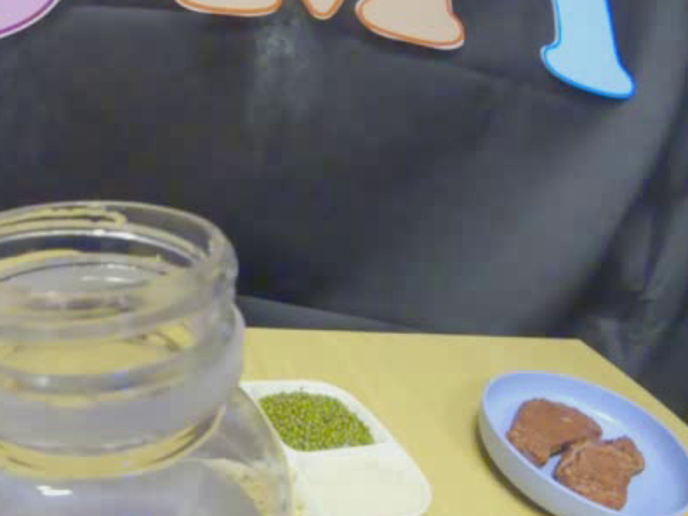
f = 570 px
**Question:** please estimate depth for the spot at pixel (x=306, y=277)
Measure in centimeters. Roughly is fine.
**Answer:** 65 cm.

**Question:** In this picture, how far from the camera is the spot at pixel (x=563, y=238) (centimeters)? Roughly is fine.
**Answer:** 72 cm.

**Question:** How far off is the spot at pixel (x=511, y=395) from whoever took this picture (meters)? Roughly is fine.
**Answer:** 0.44 m.

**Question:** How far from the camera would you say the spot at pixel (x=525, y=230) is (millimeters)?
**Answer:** 709 mm.

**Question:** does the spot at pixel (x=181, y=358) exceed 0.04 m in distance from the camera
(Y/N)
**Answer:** Y.

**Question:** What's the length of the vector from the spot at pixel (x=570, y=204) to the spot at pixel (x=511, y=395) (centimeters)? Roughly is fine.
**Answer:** 38 cm.

